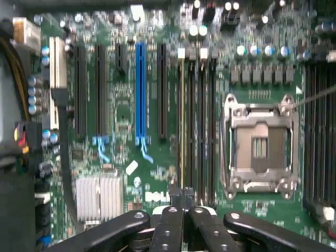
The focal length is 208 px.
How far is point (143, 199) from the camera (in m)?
0.208
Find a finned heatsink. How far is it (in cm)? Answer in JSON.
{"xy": [99, 196], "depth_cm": 20.3}
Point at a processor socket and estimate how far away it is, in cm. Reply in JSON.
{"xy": [260, 147], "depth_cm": 20.0}
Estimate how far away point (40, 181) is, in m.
0.211
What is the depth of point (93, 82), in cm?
20.7
